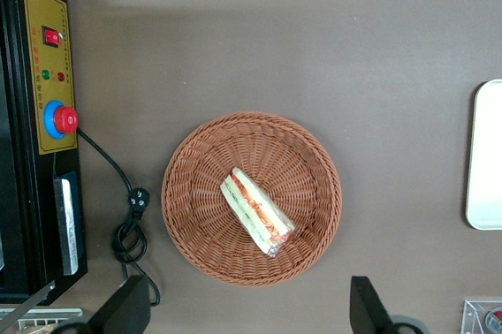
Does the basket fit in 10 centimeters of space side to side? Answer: no
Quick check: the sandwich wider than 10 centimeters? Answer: no
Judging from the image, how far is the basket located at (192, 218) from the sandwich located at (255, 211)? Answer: 14.2 centimeters
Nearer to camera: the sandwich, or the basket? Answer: the sandwich
